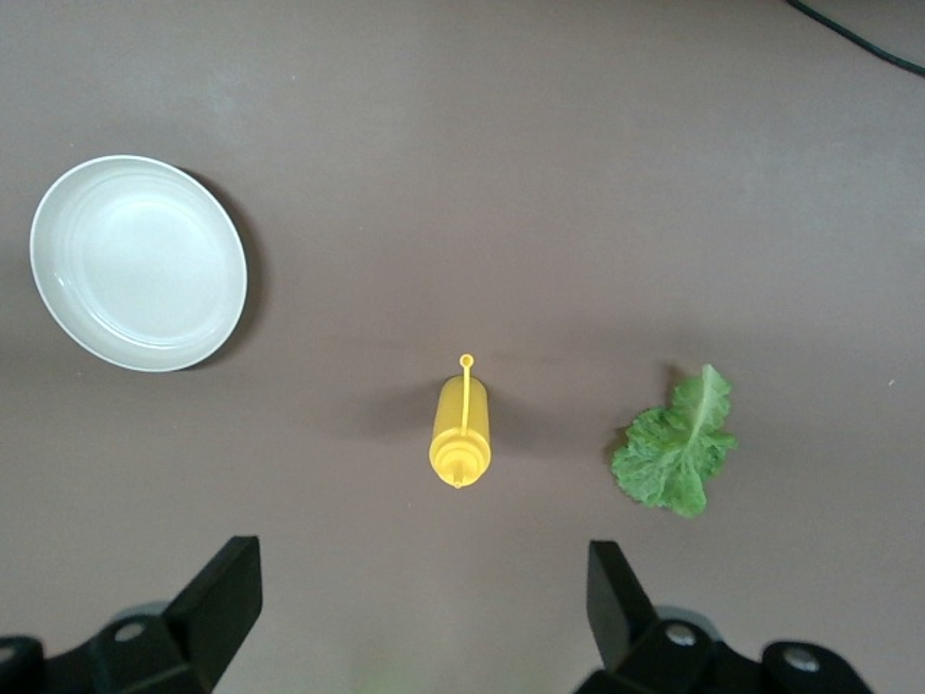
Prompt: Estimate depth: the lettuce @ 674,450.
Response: Roughly 55.9 cm from the viewpoint.

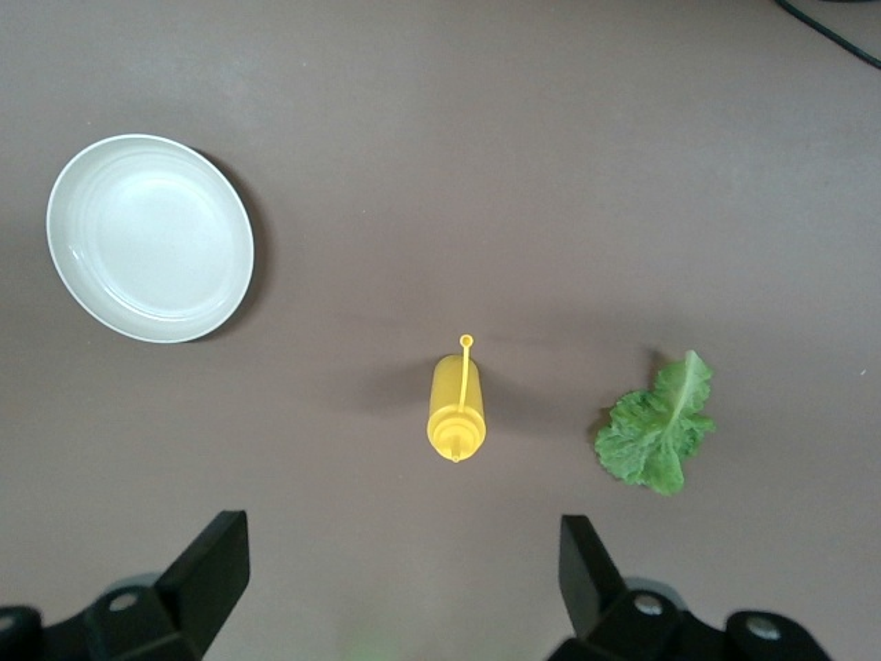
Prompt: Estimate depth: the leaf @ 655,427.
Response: Roughly 55.9 cm from the viewpoint.

